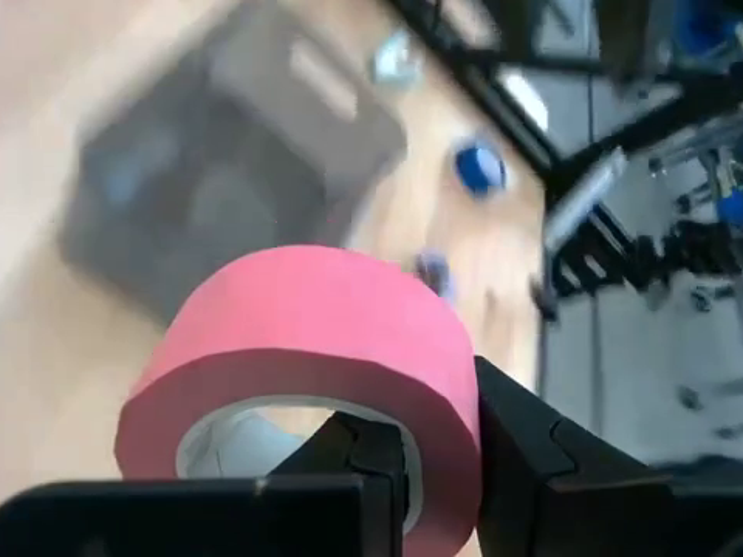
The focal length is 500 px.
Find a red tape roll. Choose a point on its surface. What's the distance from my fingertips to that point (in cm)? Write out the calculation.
Where the fingertips would meet: at (426, 371), depth ≈ 11.0 cm
Red tape roll: at (316, 327), depth ≈ 6.4 cm
Ahead = object depth - fingertip depth = 6.4 - 11.0 = -4.6 cm
Right of the fingertips ≈ -1.8 cm
Down from the fingertips ≈ -1.4 cm
Straight-line distance = √(ahead² + right² + down²) = √((-4.6)² + (-1.8)² + (-1.4)²) = 5.1 cm
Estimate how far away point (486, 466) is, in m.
0.08
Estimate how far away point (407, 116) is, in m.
0.52
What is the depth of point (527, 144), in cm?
67.1
